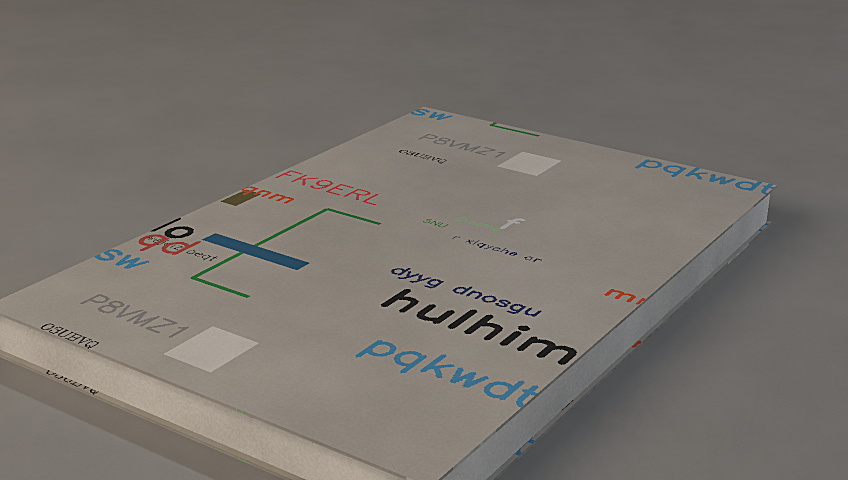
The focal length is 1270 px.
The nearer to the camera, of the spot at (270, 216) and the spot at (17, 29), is the spot at (270, 216).
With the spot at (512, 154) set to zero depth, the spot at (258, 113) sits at 9.3 centimeters.
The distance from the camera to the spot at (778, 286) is 43.6 centimeters.
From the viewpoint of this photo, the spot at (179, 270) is 40.5 centimeters away.
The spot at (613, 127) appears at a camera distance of 58.7 centimeters.
